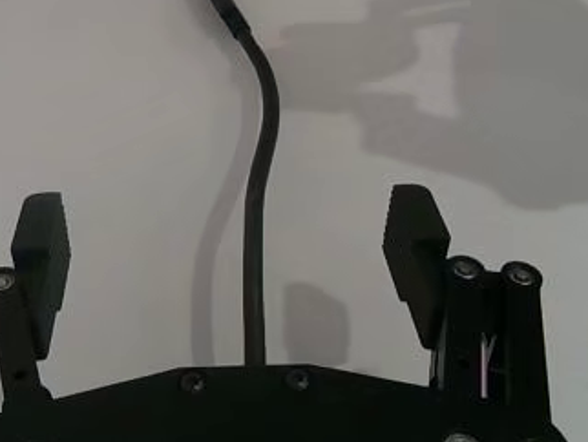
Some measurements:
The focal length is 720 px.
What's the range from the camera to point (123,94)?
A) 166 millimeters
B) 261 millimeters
B
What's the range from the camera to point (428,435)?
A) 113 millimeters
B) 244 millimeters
A
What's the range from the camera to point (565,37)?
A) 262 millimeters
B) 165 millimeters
A
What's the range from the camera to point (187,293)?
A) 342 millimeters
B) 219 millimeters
B
